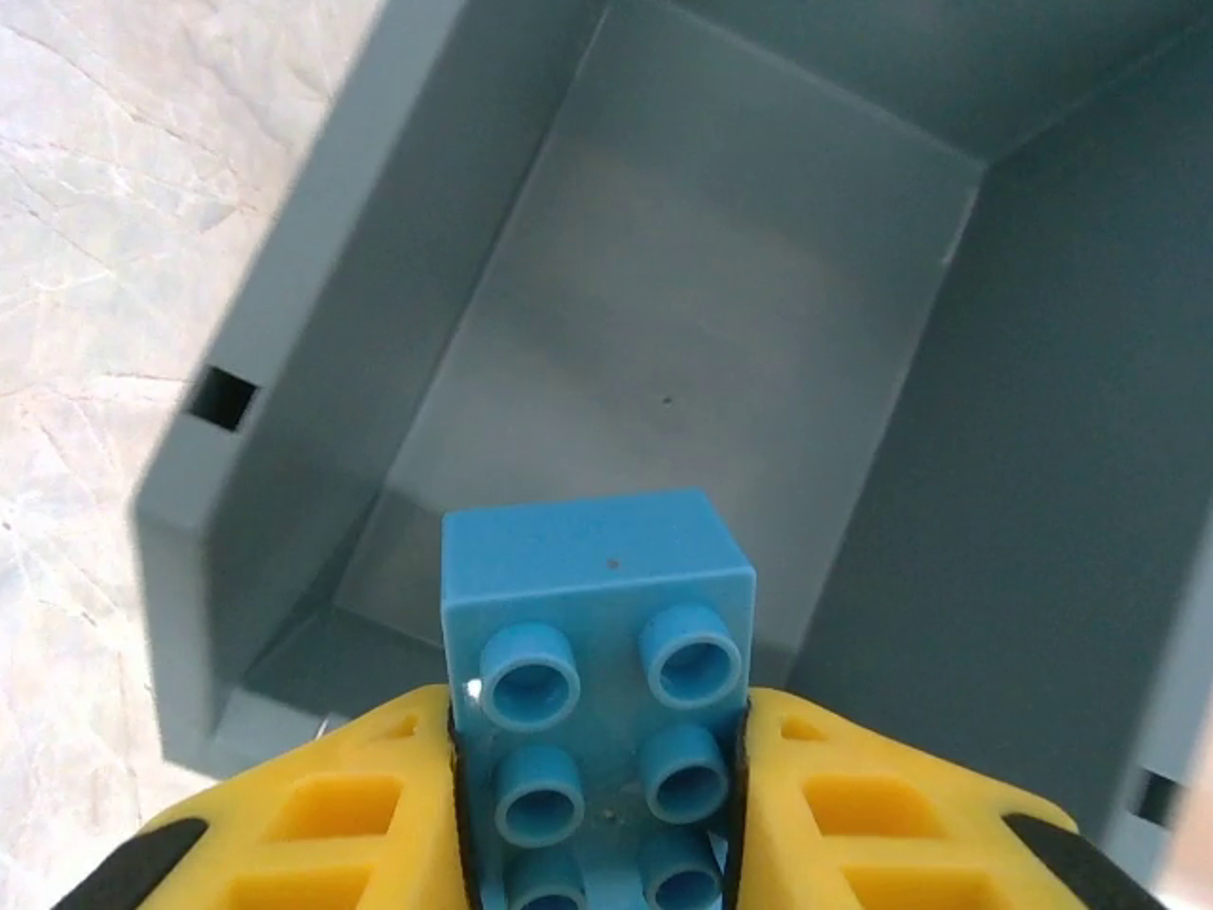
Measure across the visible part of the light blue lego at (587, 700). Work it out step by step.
Physical size ≈ 3.1 cm
Edges: (452, 700), (745, 700)
Apparent size = 745 - 452 = 293 px
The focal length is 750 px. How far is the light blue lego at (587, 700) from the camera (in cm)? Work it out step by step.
Distance = focal length * physical size / apparent size = 750 * 3.1 / 293 = 7.9 cm
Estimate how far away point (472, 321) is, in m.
0.21
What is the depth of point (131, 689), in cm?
19.7
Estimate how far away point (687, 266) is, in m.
0.22
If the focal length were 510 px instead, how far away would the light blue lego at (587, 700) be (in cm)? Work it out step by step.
Distance = focal length * physical size / apparent size = 510 * 3.1 / 293 = 5.4 cm
